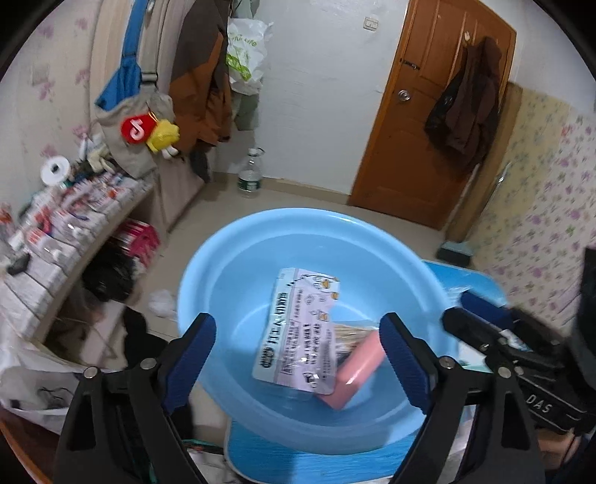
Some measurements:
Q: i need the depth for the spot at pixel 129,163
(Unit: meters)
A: 0.571
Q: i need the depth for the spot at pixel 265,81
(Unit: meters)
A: 1.040
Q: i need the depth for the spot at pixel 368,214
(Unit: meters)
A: 1.571
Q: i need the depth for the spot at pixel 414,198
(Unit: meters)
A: 1.504
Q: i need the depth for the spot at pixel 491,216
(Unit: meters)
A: 1.157
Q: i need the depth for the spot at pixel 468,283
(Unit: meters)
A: 0.377
